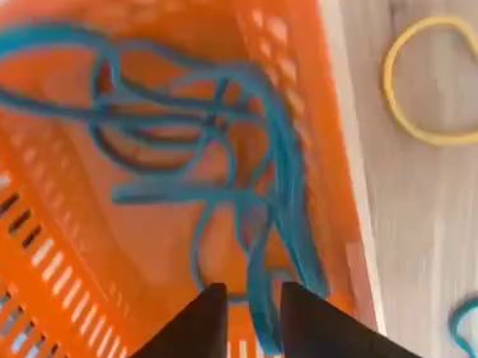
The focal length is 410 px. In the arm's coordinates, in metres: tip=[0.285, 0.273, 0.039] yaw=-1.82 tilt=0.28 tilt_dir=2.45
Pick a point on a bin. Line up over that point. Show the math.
Bin: at (36, 238)
Where the gripper would land: (260, 215)
Error right in the picture ≈ -0.077 m
Error up in the picture ≈ -0.007 m
Picture right, in the arm's axes = (cos(yaw), sin(yaw)) = (cos(-1.82), sin(-1.82)) = (-0.247, -0.969)
Picture up, in the arm's axes = (-sin(yaw), cos(yaw)) = (0.969, -0.247)
Move = error right × picture right + error up × picture up = -0.077 × (-0.247, -0.969) + (-0.007) × (0.969, -0.247) = (0.012, 0.076) m
Target = tip + move = (0.285, 0.273) + (0.012, 0.076) = (0.297, 0.349) m
Length of the move = √(0.012² + 0.076²) = 0.077 m
Lined up before the move (within 0.02 m)? 0.077 ≥ 0.02, so no
